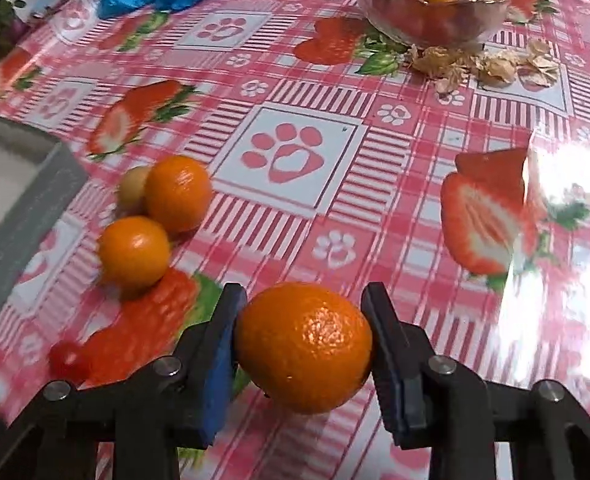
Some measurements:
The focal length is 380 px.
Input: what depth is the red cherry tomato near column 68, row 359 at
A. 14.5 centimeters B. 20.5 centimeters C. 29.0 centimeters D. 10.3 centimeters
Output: A
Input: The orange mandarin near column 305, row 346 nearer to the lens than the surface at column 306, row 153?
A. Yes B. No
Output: A
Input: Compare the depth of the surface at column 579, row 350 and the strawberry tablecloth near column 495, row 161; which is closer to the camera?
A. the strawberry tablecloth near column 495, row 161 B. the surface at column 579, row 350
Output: B
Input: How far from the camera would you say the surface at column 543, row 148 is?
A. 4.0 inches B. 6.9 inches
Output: B
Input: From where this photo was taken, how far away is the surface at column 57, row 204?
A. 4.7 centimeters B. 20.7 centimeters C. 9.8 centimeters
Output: B
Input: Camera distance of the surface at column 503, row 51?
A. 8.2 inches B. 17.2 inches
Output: A
